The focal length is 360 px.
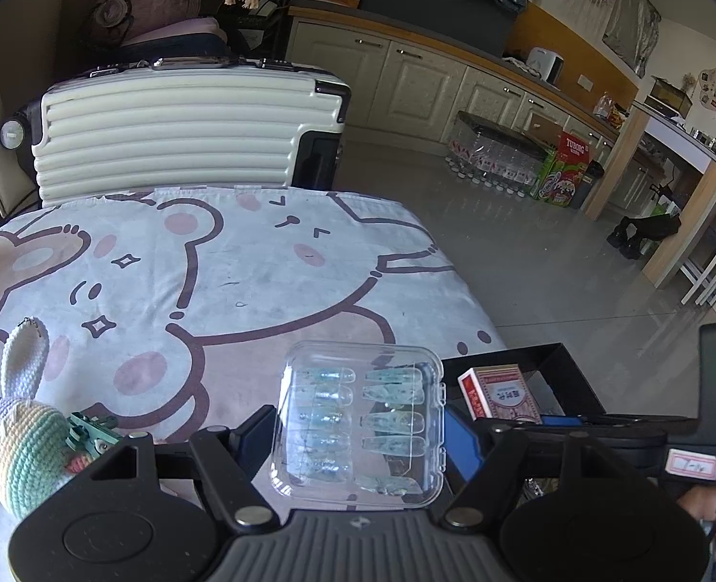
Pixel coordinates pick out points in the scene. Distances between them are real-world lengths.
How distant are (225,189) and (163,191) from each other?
0.304 ft

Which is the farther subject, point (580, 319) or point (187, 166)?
point (580, 319)

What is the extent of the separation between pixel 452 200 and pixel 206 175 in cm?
86.5

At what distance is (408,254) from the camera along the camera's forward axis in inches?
18.95

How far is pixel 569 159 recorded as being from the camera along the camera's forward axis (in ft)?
4.45

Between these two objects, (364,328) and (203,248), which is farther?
(203,248)

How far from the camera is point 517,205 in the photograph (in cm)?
133.4

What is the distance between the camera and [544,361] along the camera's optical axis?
33.1 cm

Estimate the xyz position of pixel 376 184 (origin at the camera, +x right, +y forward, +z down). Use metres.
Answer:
(0.058, 1.079, -0.334)

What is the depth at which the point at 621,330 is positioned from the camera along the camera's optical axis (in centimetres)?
86.7

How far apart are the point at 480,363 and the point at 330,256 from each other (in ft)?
0.75

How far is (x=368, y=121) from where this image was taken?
4.301 ft

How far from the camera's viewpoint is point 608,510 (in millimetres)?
49

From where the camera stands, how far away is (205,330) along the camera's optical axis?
304 mm

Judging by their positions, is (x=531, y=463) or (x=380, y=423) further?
(x=380, y=423)

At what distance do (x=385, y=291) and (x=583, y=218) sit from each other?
65.97 inches

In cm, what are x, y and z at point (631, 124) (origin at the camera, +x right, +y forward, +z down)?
(139.0, 128.8, -91.1)
